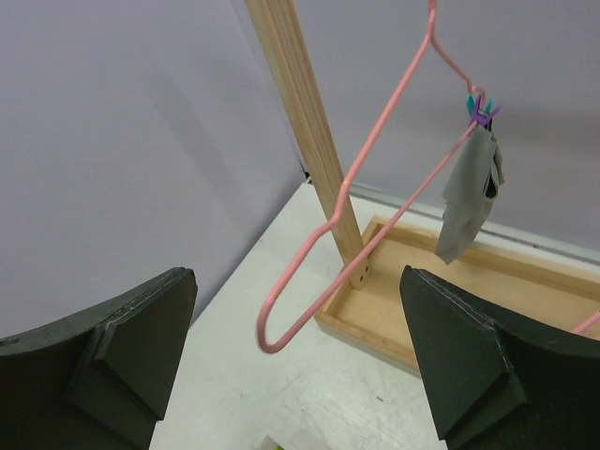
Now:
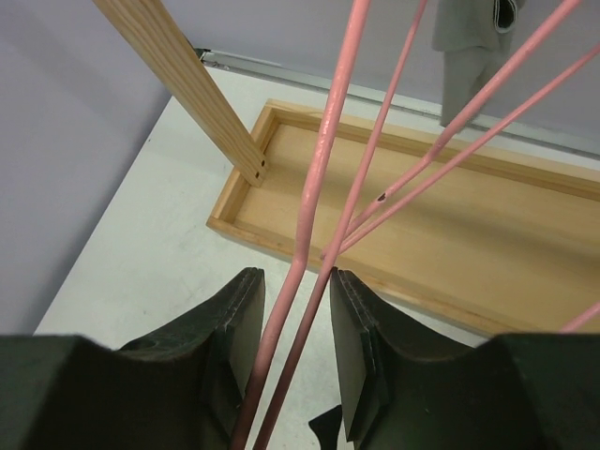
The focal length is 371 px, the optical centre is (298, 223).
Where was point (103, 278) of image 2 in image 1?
[205, 358]
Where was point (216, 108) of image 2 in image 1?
[346, 216]
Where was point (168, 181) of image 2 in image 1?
[275, 276]
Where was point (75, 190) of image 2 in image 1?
[197, 274]
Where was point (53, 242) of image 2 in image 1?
hidden
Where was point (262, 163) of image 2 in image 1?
[366, 269]
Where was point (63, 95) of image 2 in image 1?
[211, 197]
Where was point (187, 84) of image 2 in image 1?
[333, 195]
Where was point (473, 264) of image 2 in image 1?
hidden
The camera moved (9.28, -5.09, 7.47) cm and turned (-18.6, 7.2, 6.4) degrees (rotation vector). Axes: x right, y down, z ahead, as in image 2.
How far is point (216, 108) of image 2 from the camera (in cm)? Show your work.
Match in image 1: (346, 216)
Lens distortion: small
With the camera's turn undone = (346, 216) rotated by (18.6, -7.2, -6.4) degrees = (292, 88)
Disparity in x = 292 - 216 = 76 px
Pixels from centre = 292 - 298 = -6 px
Depth = (focal length * move right - pixels from centre * move ahead) / disparity = (371 * 9.28 - (-6) * 7.47) / 76 = (3442.88 - (-44.82)) / 76 = 3487.7 / 76 = 45.9 cm
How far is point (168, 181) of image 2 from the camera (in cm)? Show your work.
Match in image 1: (275, 276)
Lens distortion: small
With the camera's turn undone = (275, 276) rotated by (18.6, -7.2, -6.4) degrees = (226, 159)
Disparity in x = 226 - 168 = 58 px
Pixels from centre = 226 - 298 = -72 px
Depth = (focal length * move right - pixels from centre * move ahead) / disparity = (371 * 9.28 - (-72) * 7.47) / 58 = (3442.88 - (-537.84)) / 58 = 3980.72 / 58 = 68.6 cm
